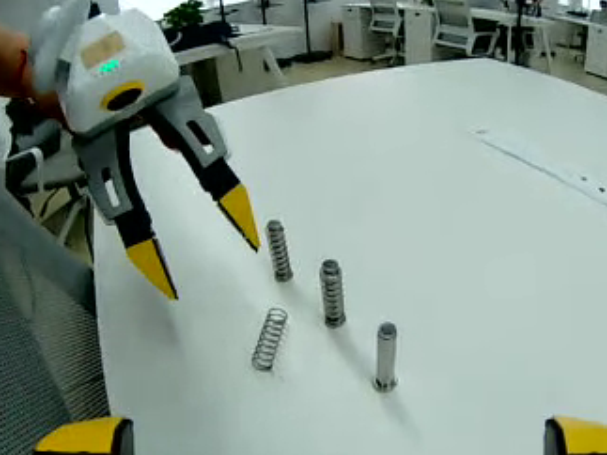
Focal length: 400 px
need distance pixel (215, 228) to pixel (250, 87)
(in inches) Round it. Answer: 111 inches
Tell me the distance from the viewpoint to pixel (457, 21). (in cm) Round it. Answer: 320 centimetres
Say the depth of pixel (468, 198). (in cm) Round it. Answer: 44 centimetres
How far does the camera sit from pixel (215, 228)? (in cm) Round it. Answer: 45 centimetres
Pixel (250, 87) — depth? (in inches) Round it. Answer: 119 inches
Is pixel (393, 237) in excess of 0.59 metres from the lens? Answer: Nope
